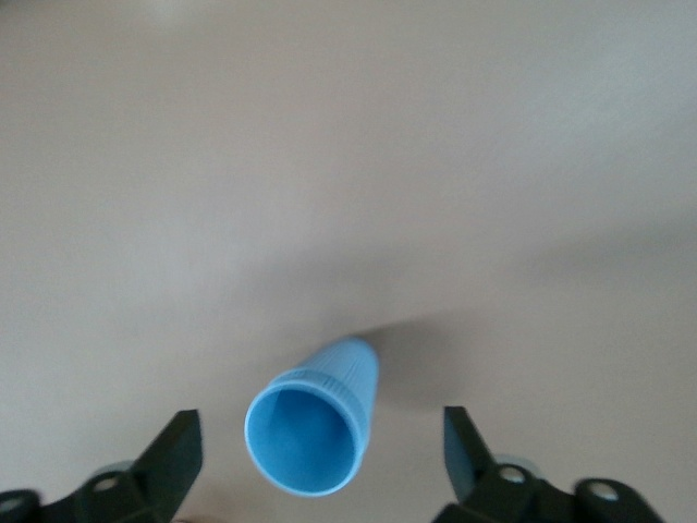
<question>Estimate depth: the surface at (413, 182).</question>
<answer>Depth: 35.6 cm.</answer>
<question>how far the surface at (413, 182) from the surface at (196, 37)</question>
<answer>Close to 23.8 cm.</answer>
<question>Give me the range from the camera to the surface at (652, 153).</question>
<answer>Looks like 30.6 cm.</answer>
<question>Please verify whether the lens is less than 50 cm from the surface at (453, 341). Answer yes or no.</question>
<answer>yes</answer>
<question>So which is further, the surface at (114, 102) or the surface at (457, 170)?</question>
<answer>My answer is the surface at (114, 102).</answer>
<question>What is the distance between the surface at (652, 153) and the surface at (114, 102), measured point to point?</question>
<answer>47.6 cm</answer>
